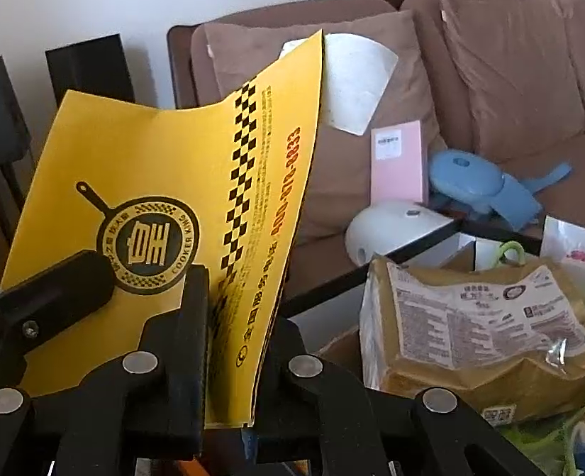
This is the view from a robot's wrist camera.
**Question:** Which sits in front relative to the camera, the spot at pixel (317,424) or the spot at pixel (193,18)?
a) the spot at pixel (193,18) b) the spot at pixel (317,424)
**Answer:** b)

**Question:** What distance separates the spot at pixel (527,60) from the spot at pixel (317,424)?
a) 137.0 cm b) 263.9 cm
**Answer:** a)

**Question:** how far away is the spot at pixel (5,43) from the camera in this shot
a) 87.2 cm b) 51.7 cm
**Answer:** a)

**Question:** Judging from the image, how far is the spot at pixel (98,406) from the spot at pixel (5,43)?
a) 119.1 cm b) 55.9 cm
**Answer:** a)

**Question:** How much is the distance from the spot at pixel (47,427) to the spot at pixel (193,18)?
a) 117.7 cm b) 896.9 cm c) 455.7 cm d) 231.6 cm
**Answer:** a)

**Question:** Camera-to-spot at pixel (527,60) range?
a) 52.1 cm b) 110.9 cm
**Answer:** b)

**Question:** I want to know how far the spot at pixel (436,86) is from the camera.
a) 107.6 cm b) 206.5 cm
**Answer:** a)

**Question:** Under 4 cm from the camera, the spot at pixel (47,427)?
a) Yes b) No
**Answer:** b)

